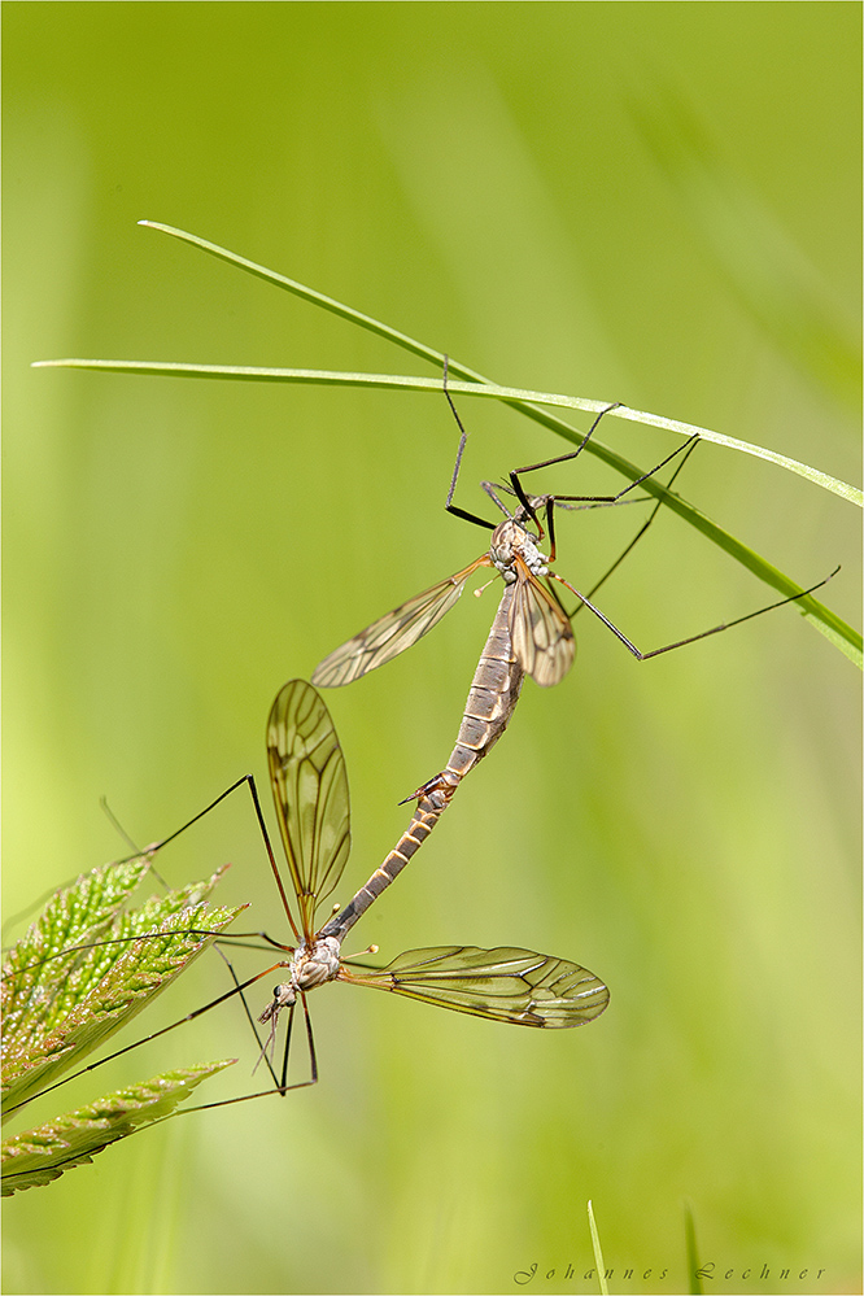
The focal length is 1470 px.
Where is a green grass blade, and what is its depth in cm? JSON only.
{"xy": [480, 391], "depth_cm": 7.5}
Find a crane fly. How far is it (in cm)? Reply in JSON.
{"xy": [526, 581], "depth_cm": 8.9}
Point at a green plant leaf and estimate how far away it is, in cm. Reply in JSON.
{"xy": [516, 402], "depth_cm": 7.8}
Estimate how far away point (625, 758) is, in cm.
12.1
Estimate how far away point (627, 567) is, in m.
0.132
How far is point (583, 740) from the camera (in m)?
0.122
